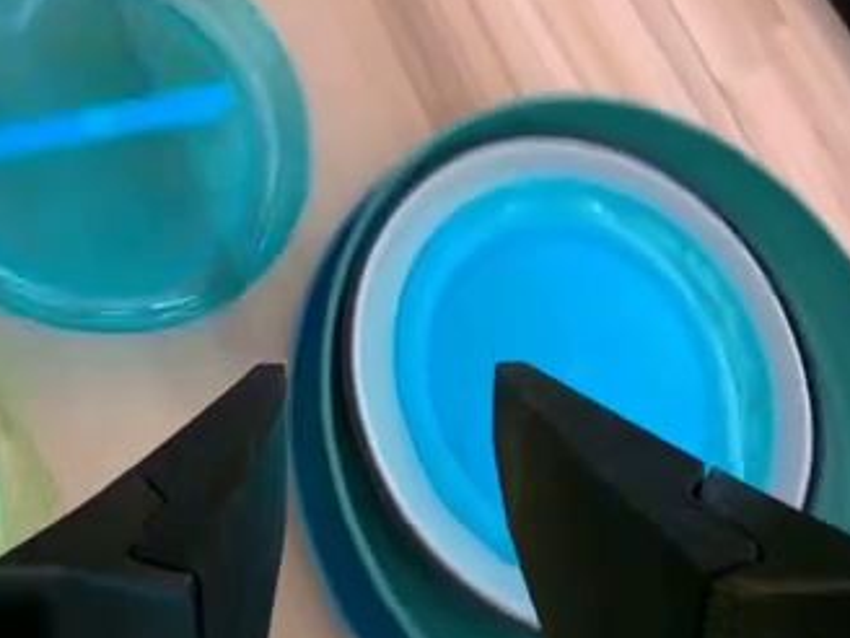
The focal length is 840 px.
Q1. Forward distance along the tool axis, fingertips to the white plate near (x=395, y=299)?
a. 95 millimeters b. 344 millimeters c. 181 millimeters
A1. c. 181 millimeters

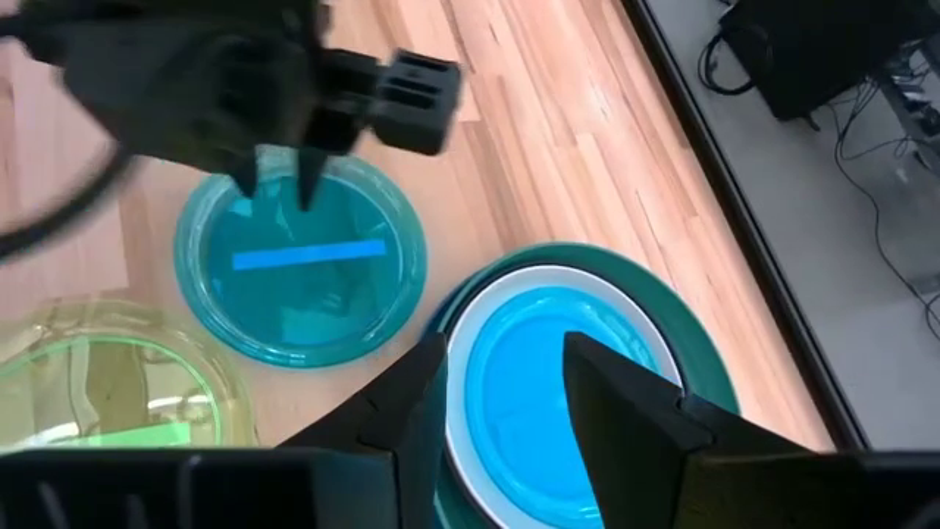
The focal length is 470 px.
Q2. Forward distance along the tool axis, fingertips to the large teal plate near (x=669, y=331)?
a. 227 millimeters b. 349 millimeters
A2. a. 227 millimeters

